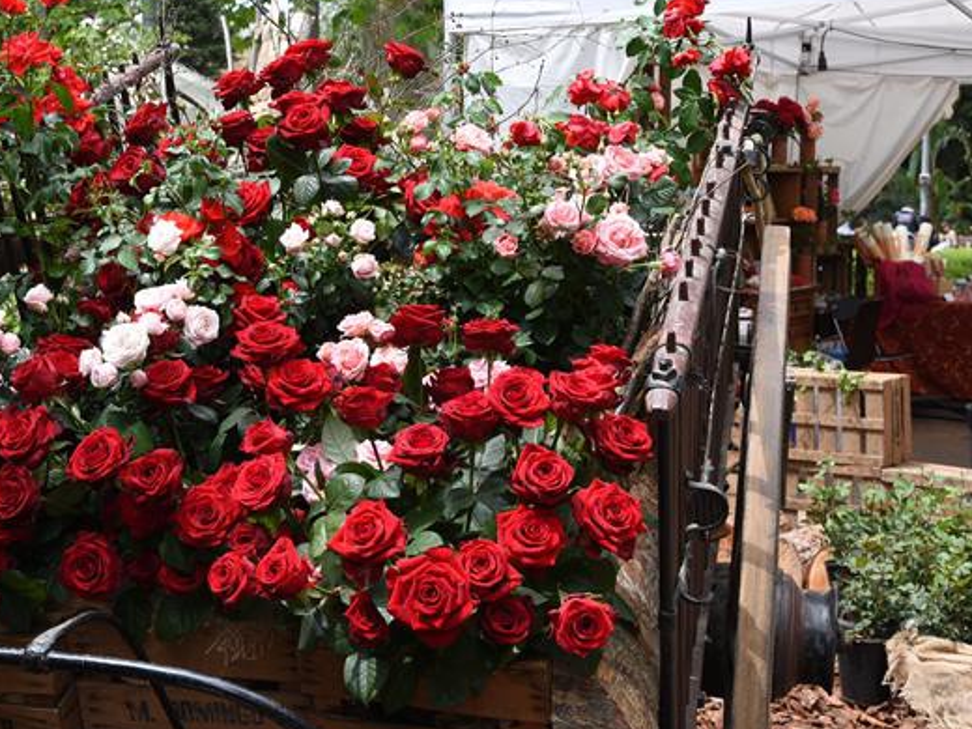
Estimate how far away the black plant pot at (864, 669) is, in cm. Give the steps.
Edge pixels: (863, 638), (863, 707)
Real size ≈ 20.8 cm
Apparent size = 707 - 638 = 69 px
Focal length ≈ 1470 px
Depth = focal length · real size / apparent size = 1470 · 20.8 / 69 = 443.1 cm
